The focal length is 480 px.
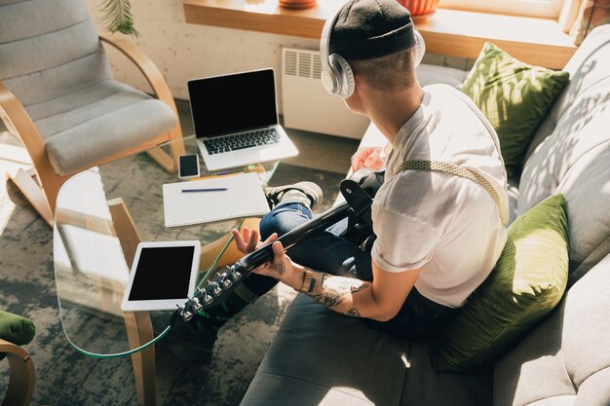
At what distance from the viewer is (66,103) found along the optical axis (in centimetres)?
241

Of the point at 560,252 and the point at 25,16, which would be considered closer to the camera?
the point at 560,252

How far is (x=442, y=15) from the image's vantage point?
2535mm

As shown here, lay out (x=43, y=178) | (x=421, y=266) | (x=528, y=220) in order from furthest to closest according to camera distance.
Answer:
1. (x=43, y=178)
2. (x=528, y=220)
3. (x=421, y=266)

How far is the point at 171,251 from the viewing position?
4.74 ft

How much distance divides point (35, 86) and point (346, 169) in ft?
5.47

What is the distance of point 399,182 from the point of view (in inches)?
40.3

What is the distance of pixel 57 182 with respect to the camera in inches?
84.2

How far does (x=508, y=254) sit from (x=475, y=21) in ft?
5.63

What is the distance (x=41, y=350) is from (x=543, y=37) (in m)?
2.57

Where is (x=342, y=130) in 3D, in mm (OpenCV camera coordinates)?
(221, -425, 2799)

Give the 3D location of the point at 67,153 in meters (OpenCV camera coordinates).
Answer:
(-1.03, -0.22, 2.06)

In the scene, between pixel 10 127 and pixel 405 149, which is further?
pixel 10 127

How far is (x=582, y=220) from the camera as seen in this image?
1177 millimetres

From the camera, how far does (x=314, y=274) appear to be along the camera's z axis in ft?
4.13

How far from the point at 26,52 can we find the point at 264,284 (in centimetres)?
184

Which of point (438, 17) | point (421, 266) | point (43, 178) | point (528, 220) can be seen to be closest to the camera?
point (421, 266)

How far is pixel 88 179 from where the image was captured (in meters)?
1.82

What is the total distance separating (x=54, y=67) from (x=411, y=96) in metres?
2.09

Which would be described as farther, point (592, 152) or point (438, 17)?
point (438, 17)

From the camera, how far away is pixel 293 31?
249 centimetres

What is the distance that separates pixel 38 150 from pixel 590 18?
2508 millimetres

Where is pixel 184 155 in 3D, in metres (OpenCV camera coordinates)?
(-0.48, -0.19, 1.88)
